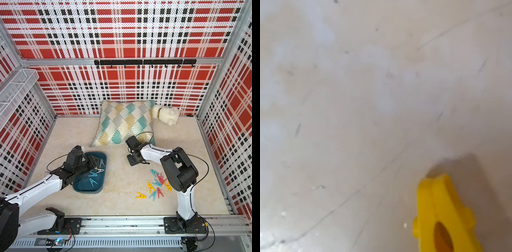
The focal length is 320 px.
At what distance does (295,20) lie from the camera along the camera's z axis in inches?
3.79

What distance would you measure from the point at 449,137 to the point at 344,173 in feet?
0.105

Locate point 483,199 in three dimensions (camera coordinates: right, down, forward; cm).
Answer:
(2.9, 2.0, 9.0)

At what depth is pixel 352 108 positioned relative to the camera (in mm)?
95

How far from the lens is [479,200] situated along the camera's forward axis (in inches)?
3.54

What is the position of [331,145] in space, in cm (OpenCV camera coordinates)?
(-1.5, 0.6, 9.6)

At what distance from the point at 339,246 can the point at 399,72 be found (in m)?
0.051

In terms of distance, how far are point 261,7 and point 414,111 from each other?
0.167 feet

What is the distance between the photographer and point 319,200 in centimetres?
9.8

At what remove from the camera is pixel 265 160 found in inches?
3.93

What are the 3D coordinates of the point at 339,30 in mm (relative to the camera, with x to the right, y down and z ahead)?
(-12, -25, 94)

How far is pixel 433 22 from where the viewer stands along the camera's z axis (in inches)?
3.54

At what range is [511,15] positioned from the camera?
0.283ft

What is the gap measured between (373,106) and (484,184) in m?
0.038

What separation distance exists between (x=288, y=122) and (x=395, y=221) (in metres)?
0.041

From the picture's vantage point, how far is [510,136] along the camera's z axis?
88 mm

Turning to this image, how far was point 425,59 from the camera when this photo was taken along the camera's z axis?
0.298ft
